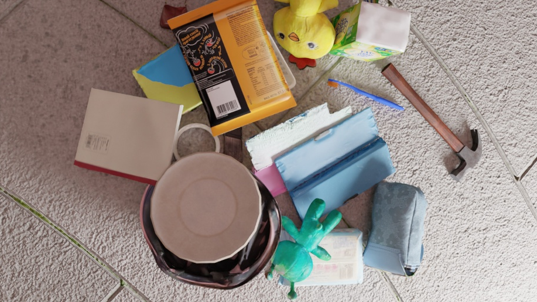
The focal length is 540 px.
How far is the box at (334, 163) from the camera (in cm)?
108.9
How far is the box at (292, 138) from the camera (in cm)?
106.9
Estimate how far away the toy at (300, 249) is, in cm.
102.5
